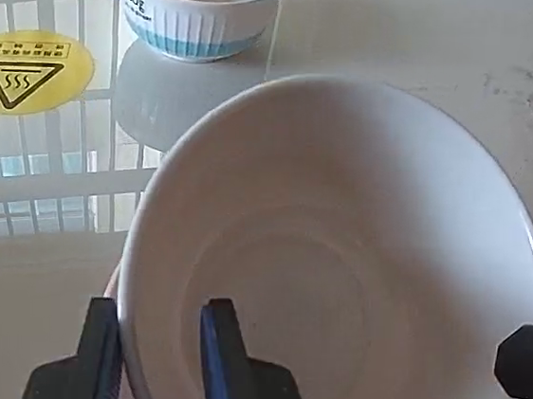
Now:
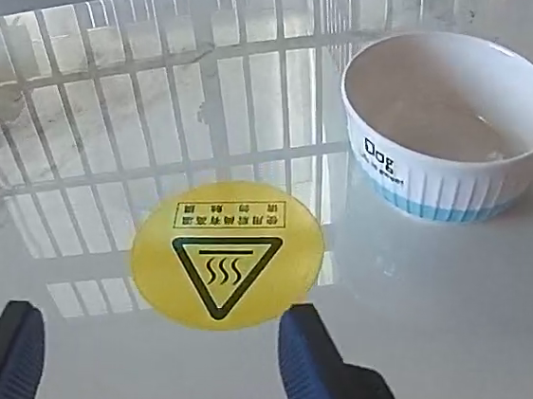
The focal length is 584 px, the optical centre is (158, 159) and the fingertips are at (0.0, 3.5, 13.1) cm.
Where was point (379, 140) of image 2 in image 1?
out of view
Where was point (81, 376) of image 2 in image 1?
out of view
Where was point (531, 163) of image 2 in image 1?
[253, 11]
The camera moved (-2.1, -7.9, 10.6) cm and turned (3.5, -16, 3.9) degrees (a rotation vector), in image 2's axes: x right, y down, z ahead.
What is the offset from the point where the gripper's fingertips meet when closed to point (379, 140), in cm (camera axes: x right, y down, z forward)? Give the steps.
Same point in image 1: out of view, so can't triangulate
Depth ≈ 24.4 cm
Right of the camera ≈ 9.7 cm
Down from the camera ≈ -0.8 cm
From the fingertips = (right, down, depth) - fingertips = (9.7, -0.8, 24.4) - (0.0, 3.5, 13.1) = (9.7, -4.3, 11.3) cm
Between the fingers? no
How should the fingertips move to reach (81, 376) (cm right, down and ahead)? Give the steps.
Same point in image 1: out of view, so can't triangulate
Depth ≈ 24.8 cm
Right of the camera ≈ -3.5 cm
Down from the camera ≈ 9.8 cm
From the fingertips = (right, down, depth) - fingertips = (-3.5, 9.8, 24.8) - (0.0, 3.5, 13.1) = (-3.5, 6.3, 11.7) cm
Between the fingers? no
